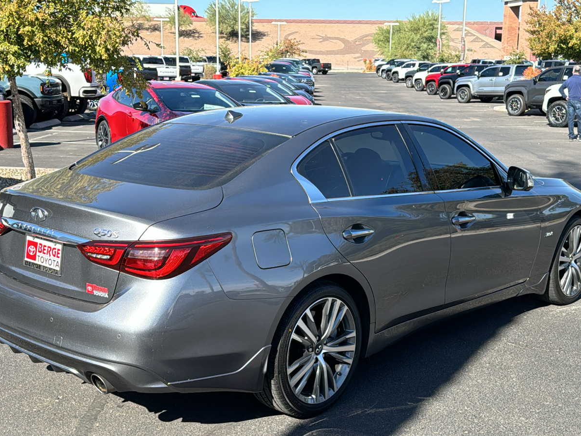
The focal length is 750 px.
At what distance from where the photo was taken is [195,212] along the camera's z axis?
3.46 m

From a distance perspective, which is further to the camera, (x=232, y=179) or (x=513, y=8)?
(x=513, y=8)

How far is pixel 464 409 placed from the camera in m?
4.07

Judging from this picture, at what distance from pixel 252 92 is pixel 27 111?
6870mm

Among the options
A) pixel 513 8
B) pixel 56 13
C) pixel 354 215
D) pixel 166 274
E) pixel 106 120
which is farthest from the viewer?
pixel 513 8

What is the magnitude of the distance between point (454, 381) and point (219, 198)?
1.89 metres

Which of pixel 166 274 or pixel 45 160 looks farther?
pixel 45 160

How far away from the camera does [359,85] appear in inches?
2011

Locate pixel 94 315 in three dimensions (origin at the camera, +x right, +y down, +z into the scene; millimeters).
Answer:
(-875, 436, 3347)

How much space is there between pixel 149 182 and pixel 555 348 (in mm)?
2972

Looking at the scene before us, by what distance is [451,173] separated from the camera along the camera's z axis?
16.0ft

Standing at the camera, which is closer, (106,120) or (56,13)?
(56,13)

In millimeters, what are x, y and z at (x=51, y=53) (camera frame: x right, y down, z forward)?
(-2974, -2052, 9321)

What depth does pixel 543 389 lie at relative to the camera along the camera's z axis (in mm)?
4363

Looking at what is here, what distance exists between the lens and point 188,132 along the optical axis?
4.50 meters

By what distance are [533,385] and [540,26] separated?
40528mm

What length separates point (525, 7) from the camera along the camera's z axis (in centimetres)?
7023

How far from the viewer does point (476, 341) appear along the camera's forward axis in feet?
16.9

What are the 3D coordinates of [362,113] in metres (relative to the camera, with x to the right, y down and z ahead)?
(0.45, -0.65, 4.68)

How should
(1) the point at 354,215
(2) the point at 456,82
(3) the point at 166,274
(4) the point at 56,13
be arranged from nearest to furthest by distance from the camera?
(3) the point at 166,274 < (1) the point at 354,215 < (4) the point at 56,13 < (2) the point at 456,82

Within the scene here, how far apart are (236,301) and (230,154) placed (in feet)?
3.18

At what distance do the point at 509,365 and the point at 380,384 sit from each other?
90cm

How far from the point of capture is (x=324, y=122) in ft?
14.3
